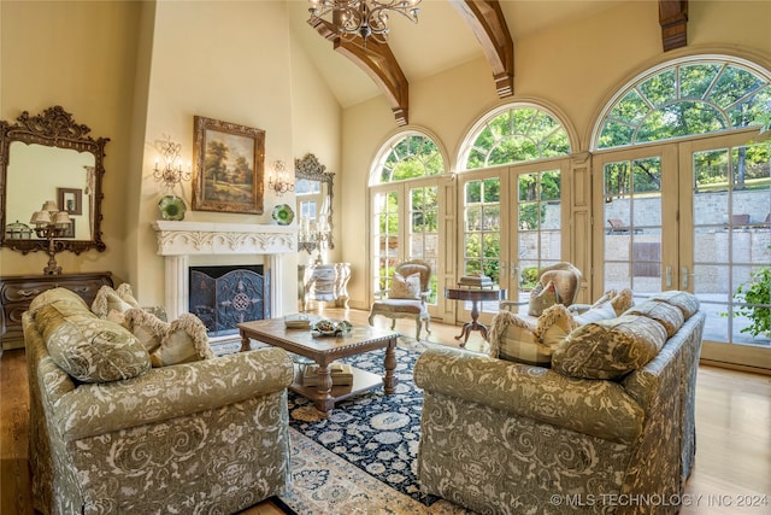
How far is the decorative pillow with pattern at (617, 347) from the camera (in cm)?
142.3
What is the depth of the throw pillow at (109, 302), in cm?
243.5
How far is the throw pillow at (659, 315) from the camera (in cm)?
188.6
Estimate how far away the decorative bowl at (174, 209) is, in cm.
485.5
